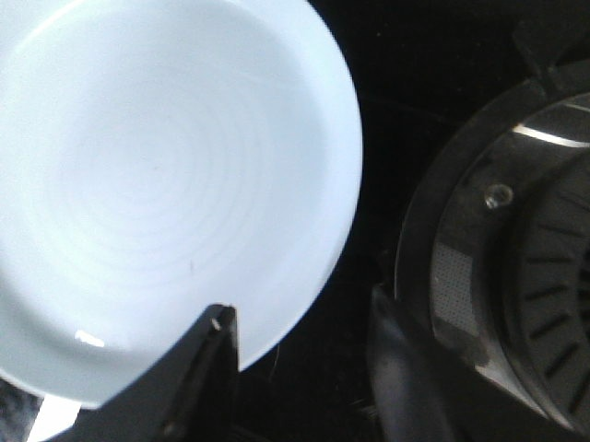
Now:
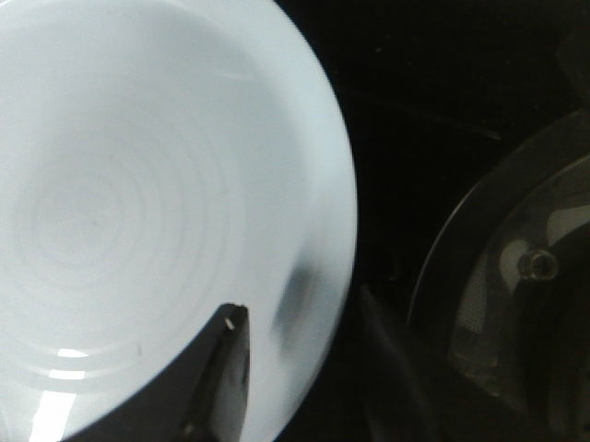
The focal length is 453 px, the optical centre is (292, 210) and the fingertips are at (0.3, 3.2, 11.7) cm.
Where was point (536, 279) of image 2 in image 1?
[497, 205]
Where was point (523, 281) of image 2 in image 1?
[486, 207]
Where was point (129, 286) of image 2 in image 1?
[183, 221]
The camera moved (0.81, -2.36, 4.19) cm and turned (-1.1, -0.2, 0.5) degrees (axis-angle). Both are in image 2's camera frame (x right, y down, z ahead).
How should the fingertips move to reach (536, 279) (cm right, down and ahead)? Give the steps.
Match in image 1: (497, 205)
Lens distortion: small
Without the rotation = (497, 205) rotated by (1.1, 0.2, -0.5) degrees = (499, 194)
Disparity in y = 194 - 279 = -85 px
Pixels from centre = 194 - 210 = -16 px
Depth = (focal length · move down - pixels from centre · move ahead) / disparity = (453 · (-2.36) - (-16) · 4.19) / (-85) = (-1069.08 - (-67.04)) / (-85) = -1002.04 / (-85) = 11.8 cm
Right of the camera = (x - centre x) · depth / focal length = (536 - 292) · 11.8 / 453 = 6.4 cm
Down from the camera = (y - centre y) · depth / focal length = (279 - 210) · 11.8 / 453 = 1.8 cm
Offset = (right, down, depth) - fingertips = (6.4, 1.8, 11.8) - (0.3, 3.2, 11.7) = (6.1, -1.4, 0.1) cm
Would closing now pinch that exact spot? no
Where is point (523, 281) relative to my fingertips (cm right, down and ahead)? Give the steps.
Match in image 1: (486, 207)
Lens distortion: small
Without the rotation = (486, 207) rotated by (1.1, 0.2, -0.5) degrees = (488, 197)
Disparity in y = 197 - 281 = -84 px
Pixels from centre = 197 - 210 = -13 px
Depth = (focal length · move down - pixels from centre · move ahead) / disparity = (453 · (-2.36) - (-13) · 4.19) / (-84) = (-1069.08 - (-54.47)) / (-84) = -1014.61 / (-84) = 12.1 cm
Right of the camera = (x - centre x) · depth / focal length = (523 - 292) · 12.1 / 453 = 6.2 cm
Down from the camera = (y - centre y) · depth / focal length = (281 - 210) · 12.1 / 453 = 1.9 cm
Offset = (right, down, depth) - fingertips = (6.2, 1.9, 12.1) - (0.3, 3.2, 11.7) = (5.9, -1.3, 0.4) cm
Would closing now pinch that exact spot? no
